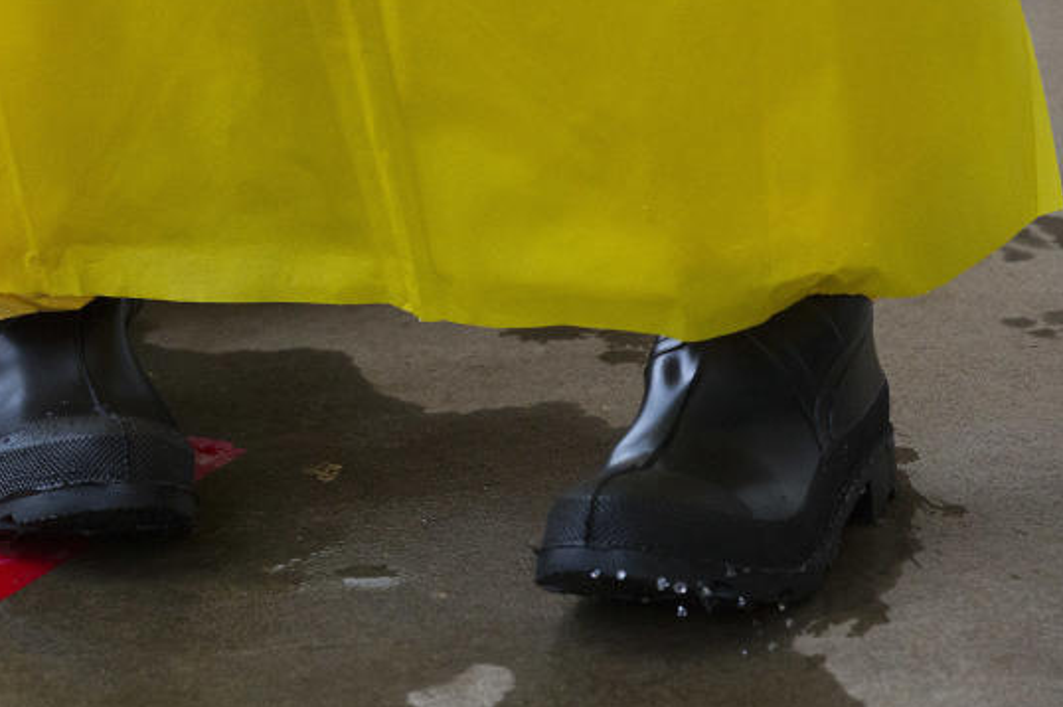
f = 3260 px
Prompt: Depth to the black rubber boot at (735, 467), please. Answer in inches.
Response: That's 53.3 in.

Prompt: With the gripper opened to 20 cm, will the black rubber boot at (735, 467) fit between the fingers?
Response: Yes.

